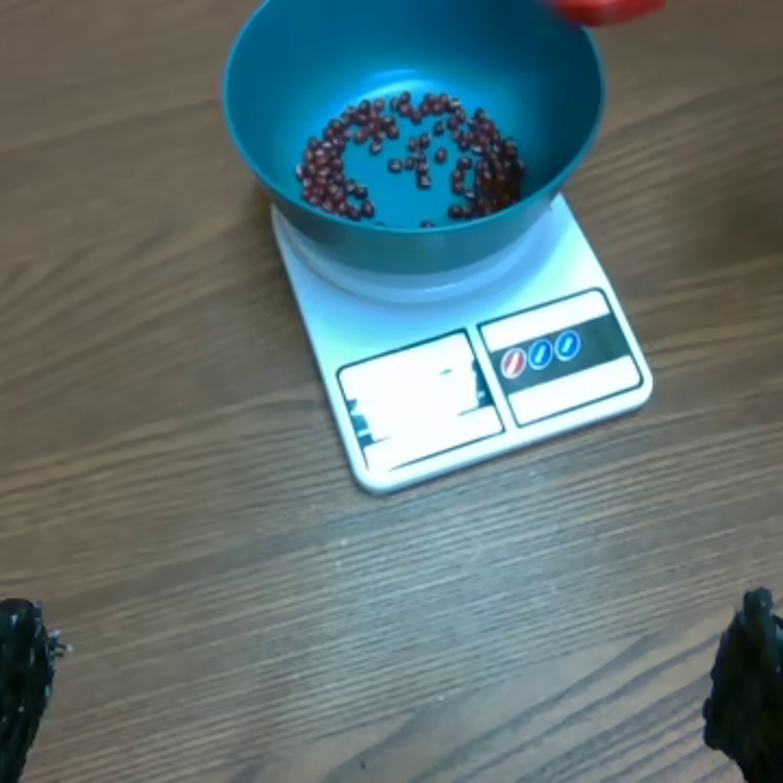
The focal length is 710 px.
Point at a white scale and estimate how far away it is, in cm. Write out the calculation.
Location: (481, 357)
Edge pixels: (316, 355), (597, 262)
Span in pixels = √((597 - 316)² + (355 - 262)²) = 296 px
Real span ≈ 15.0 cm
Distance from the camera = focal length · real span / span in pixels = 710 · 15.0 / 296 = 36.0 cm
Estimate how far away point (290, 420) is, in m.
0.35
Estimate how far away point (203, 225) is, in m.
0.40
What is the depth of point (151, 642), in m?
0.31
